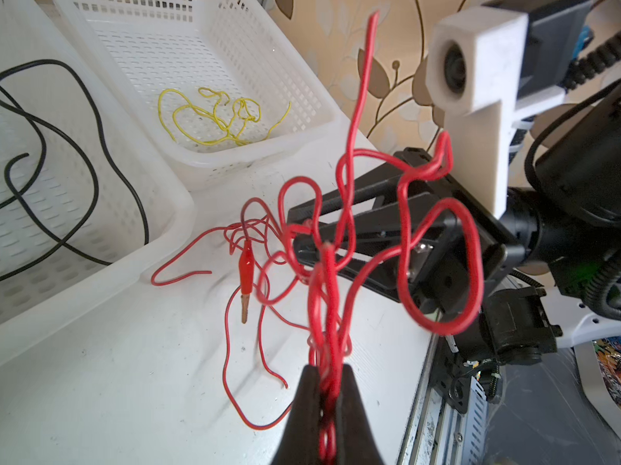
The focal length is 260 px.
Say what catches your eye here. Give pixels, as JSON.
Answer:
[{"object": "yellow cable", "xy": [215, 121]}, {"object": "red cables", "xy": [331, 281]}]

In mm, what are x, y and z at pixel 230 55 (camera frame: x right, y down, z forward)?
(-136, -287, 460)

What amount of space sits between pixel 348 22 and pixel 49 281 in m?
0.654

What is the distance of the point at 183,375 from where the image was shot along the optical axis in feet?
0.826

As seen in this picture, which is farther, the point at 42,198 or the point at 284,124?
the point at 284,124

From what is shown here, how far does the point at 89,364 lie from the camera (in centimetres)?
22.8

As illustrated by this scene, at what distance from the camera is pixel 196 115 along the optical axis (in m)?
0.390

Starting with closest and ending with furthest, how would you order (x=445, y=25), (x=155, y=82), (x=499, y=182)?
1. (x=445, y=25)
2. (x=499, y=182)
3. (x=155, y=82)

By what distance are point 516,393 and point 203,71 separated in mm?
750

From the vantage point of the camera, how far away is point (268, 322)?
0.309 metres

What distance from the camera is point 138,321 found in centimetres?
25.5

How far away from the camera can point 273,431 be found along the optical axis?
263 mm

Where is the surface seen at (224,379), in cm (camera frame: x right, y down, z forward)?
(-8.4, 13.6, 26.4)

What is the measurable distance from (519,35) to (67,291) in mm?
245

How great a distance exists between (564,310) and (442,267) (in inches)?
11.48

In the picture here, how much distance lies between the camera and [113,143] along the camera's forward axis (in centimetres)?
22.8

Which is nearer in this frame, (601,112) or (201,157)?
(601,112)

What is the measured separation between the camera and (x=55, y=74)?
0.233m
